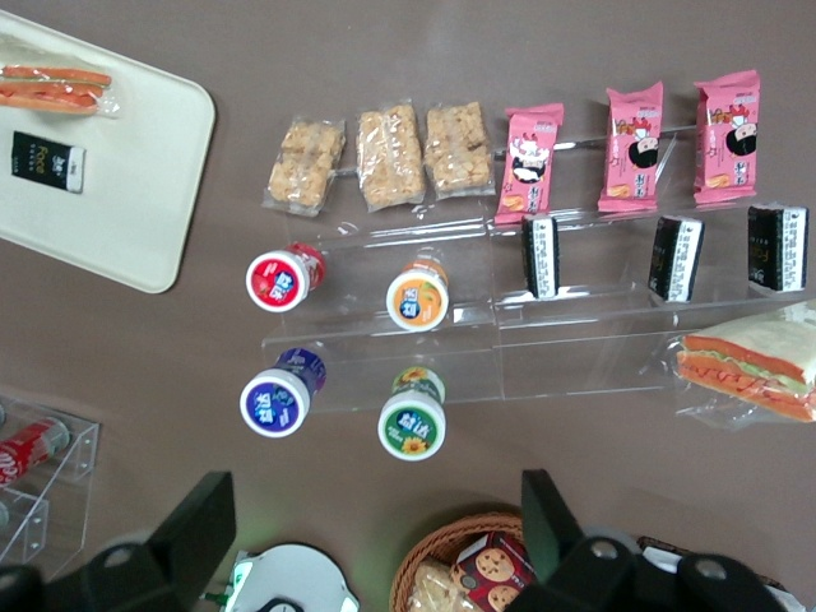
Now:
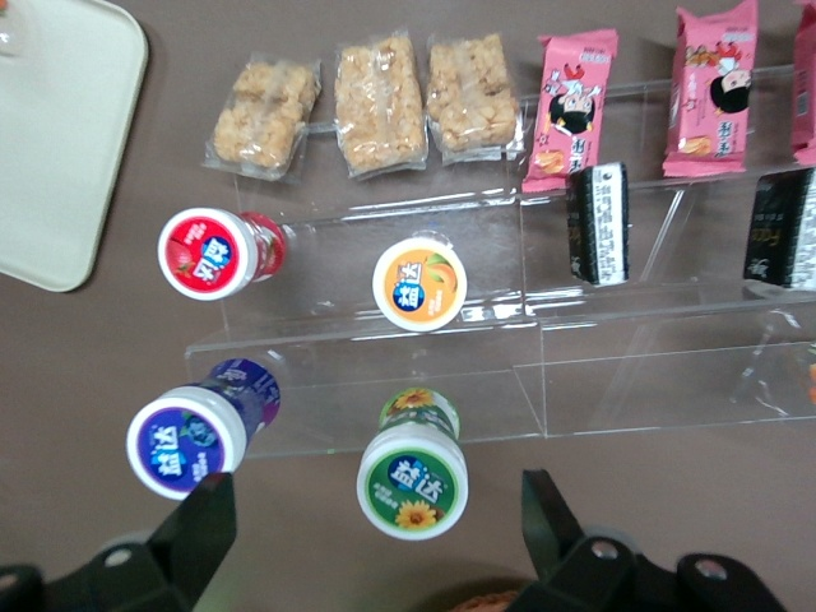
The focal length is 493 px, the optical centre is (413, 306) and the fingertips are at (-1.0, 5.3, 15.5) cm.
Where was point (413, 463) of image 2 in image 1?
[412, 414]
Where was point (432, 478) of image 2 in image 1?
[423, 423]
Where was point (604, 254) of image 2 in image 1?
[542, 278]
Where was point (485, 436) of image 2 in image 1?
[462, 398]
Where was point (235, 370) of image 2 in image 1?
[297, 356]
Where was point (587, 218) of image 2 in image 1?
[530, 254]
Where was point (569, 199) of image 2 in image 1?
[520, 238]
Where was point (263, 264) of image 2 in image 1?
[311, 283]
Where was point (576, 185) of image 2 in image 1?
[524, 231]
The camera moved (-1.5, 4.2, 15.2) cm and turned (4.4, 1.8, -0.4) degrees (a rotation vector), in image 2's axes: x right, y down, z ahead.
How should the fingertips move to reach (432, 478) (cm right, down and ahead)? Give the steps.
Match in image 1: (423, 423)
Lens distortion: small, but the point shifts too little to triangulate reliably
Estimated depth ≈ 23.6 cm
Right of the camera = (x − centre x) × depth ÷ focal length = (432 − 413) × 23.6 ÷ 493 = 0.9 cm
Down from the camera = (y − centre y) × depth ÷ focal length = (478 − 306) × 23.6 ÷ 493 = 8.2 cm
Offset = (right, down, depth) − fingertips = (0.9, 8.2, 23.6) − (-1.0, 5.3, 15.5) = (1.9, 2.9, 8.1) cm
Between the fingers? no
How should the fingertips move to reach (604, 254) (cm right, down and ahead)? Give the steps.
Match in image 1: (542, 278)
Lens distortion: small
Without the rotation = (542, 278) rotated by (-4.4, -1.8, 0.4) degrees = (525, 317)
Shift in x = 525 − 604 = -79 px
Pixels from centre = 525 − 413 = 112 px
Depth = (focal length × move right − pixels from centre × move ahead) ÷ shift = (493 × (-1.5) − 112 × 15.2) ÷ (-79) = (-739.5 − 1702.4) ÷ (-79) = -2441.9 ÷ (-79) = 30.9 cm
Right of the camera = (x − centre x) × depth ÷ focal length = (604 − 413) × 30.9 ÷ 493 = 12.0 cm
Down from the camera = (y − centre y) × depth ÷ focal length = (254 − 306) × 30.9 ÷ 493 = -3.3 cm
Offset = (right, down, depth) − fingertips = (12.0, -3.3, 30.9) − (-1.0, 5.3, 15.5) = (13.0, -8.6, 15.4) cm
Between the fingers? no
